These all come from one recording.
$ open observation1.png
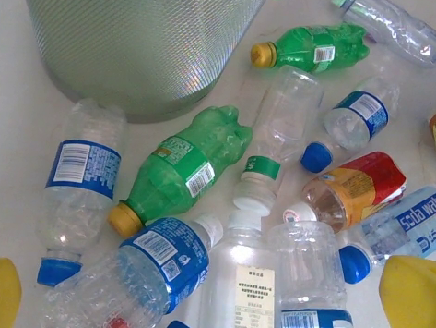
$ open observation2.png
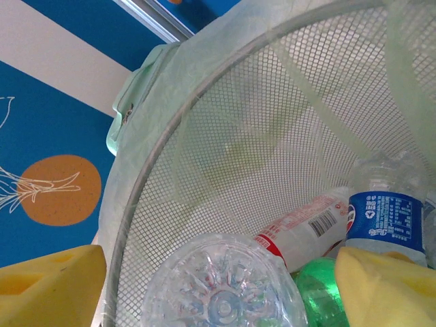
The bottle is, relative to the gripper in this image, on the right.
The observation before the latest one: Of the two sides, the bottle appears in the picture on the left.
